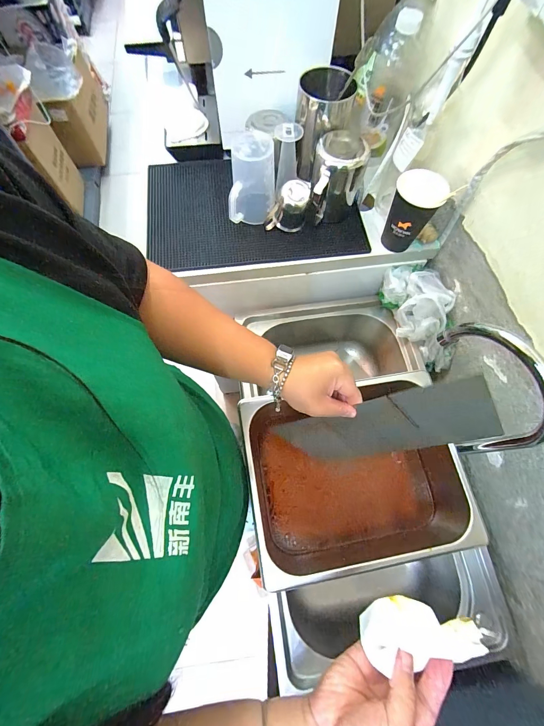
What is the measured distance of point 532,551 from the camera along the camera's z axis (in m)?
0.511

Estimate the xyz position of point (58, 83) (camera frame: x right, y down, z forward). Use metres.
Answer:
(-1.114, -1.453, 1.605)

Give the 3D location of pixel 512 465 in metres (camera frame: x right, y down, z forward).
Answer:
(0.423, 0.181, 0.543)

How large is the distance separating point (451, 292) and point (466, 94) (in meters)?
0.333

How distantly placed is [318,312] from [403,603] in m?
0.547

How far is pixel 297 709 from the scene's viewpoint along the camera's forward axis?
0.254m

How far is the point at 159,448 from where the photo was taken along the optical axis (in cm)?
19.3

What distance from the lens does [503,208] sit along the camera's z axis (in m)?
0.507

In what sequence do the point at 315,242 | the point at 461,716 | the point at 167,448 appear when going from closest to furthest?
the point at 167,448
the point at 461,716
the point at 315,242

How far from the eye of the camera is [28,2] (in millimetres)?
1710

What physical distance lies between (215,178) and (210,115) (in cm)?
14.1

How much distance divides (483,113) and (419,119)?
0.100m

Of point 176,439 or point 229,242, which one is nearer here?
point 176,439

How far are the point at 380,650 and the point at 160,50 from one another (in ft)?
3.672

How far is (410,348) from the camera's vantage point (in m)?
0.691

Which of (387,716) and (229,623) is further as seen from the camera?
(229,623)

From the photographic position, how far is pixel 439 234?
2.080 feet

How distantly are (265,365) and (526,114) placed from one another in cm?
53.9

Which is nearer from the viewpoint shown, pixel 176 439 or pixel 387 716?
pixel 176 439

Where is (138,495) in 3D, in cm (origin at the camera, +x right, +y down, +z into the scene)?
(-8.1, 8.1, 18.7)

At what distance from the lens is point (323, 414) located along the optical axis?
1.213ft

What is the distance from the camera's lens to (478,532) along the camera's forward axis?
438 millimetres

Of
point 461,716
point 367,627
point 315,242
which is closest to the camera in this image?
point 367,627
